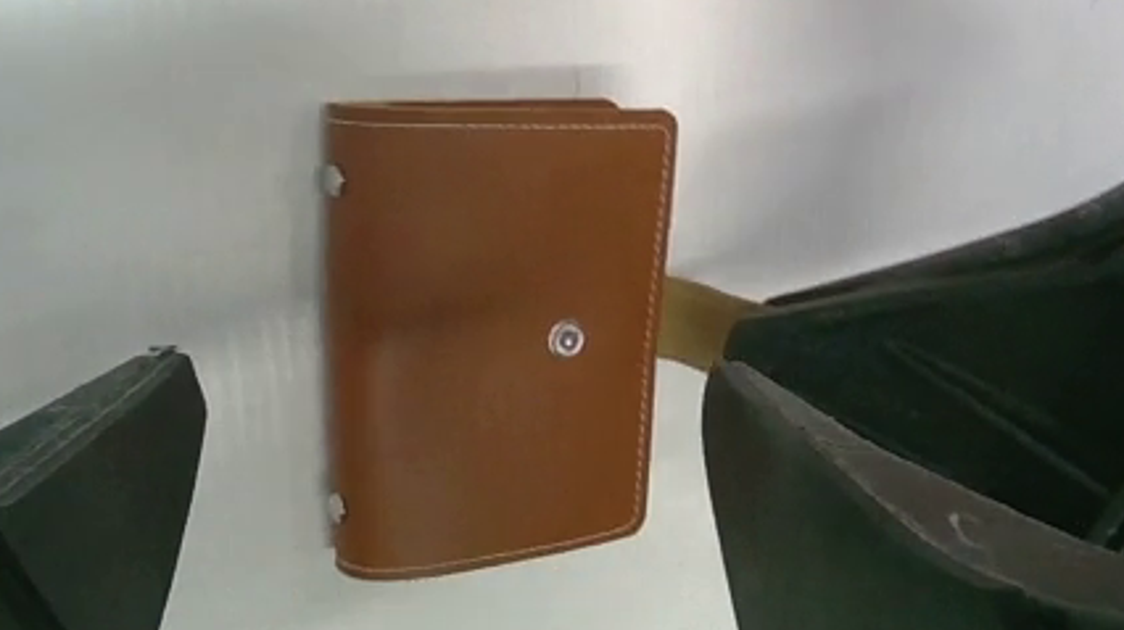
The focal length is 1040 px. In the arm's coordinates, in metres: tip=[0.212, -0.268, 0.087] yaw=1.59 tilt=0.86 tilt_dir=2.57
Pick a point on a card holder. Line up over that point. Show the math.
Card holder: at (494, 225)
Spot straight below the gripper: (252, 260)
Error right in the image: about 0.046 m
Error up in the image: about 0.006 m
Image right, in the arm's axes = (cos(yaw), sin(yaw)) = (cos(1.59), sin(1.59)) = (-0.019, 1.000)
Image up, in the arm's axes = (-sin(yaw), cos(yaw)) = (-1.000, -0.019)
Move = error right * image right + error up * image up = 0.046 * (-0.019, 1.000) + 0.006 * (-1.000, -0.019) = (-0.007, 0.046) m
Goal = tip + move = (0.212, -0.268) + (-0.007, 0.046) = (0.205, -0.222) m
Distance to move = sqrt((-0.007)^2 + 0.046^2) = 0.047 m
Already lined up (within 0.02 m)? 0.047 >= 0.02, so no
